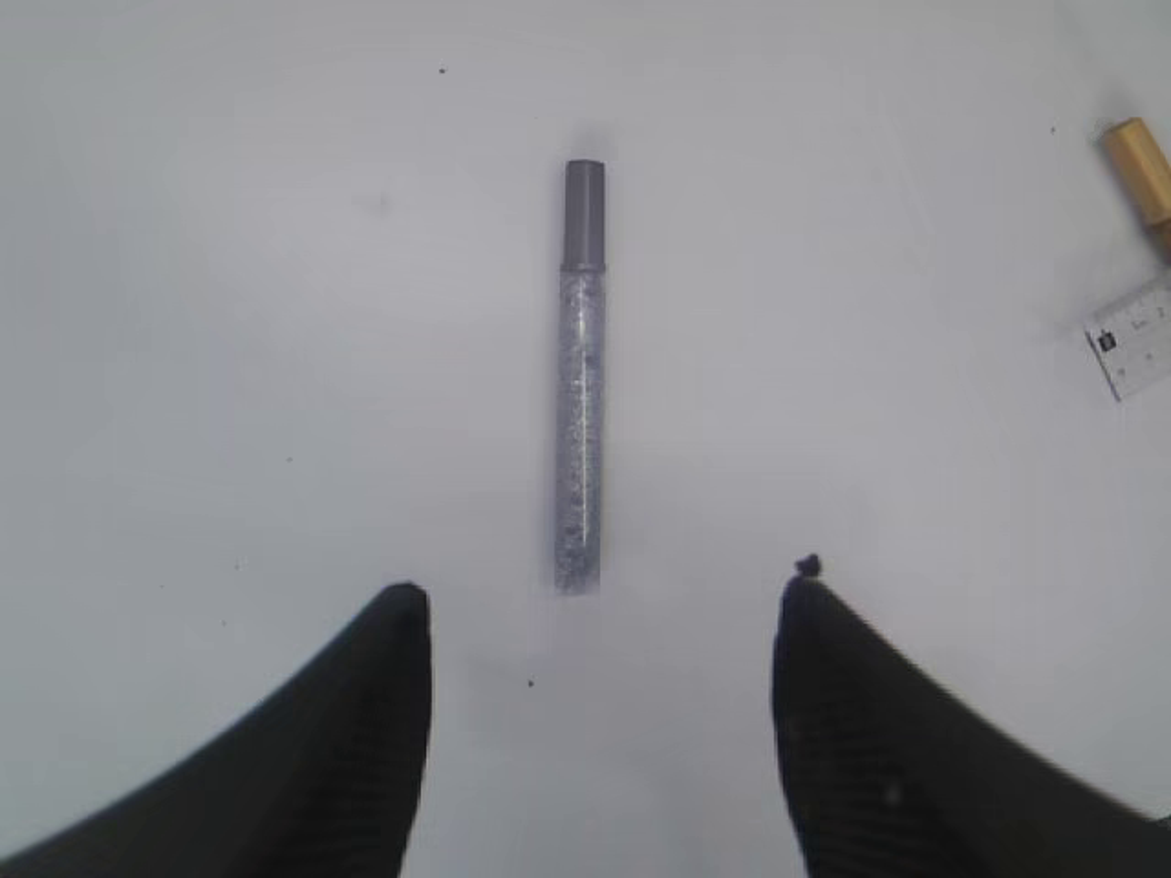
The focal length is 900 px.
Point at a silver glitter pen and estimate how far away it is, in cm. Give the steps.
Pixel: (582, 256)
Endpoints: (577, 593), (583, 162)
Size in the image = √((583 − 577)² + (593 − 162)²) = 431 px
Real size ≈ 12.8 cm
Distance = focal length × real size ÷ size in the image = 900 × 12.8 ÷ 431 = 26.7 cm
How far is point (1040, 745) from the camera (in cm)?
29.7
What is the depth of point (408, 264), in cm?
26.9
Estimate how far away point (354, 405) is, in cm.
26.9
